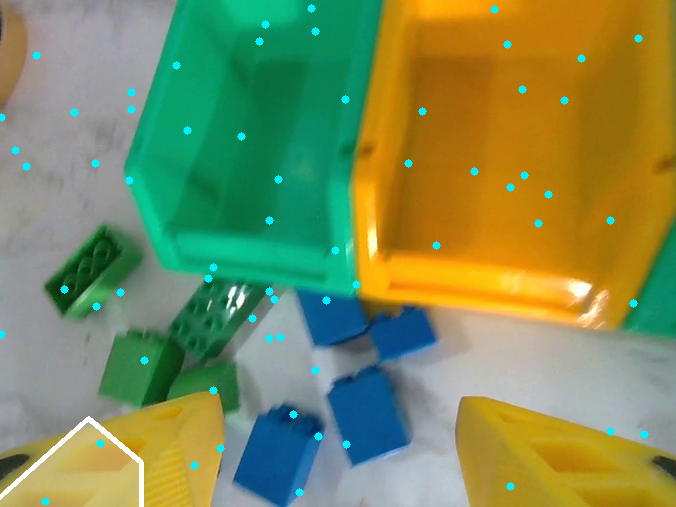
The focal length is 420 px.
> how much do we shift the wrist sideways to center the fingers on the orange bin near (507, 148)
About 98 millimetres to the right, I think.
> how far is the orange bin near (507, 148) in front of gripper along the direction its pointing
182 millimetres from the fingertips.
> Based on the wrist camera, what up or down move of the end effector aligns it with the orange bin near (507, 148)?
Jog 28 millimetres up.
